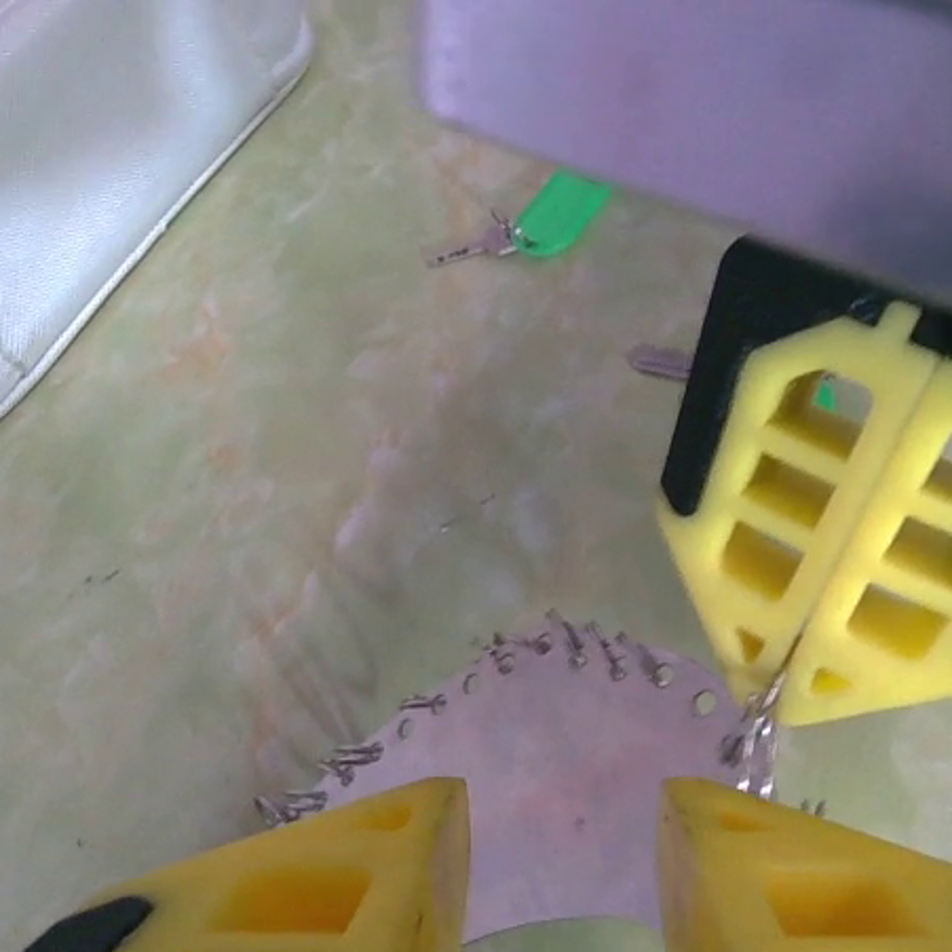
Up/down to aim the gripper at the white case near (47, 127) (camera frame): up
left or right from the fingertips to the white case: left
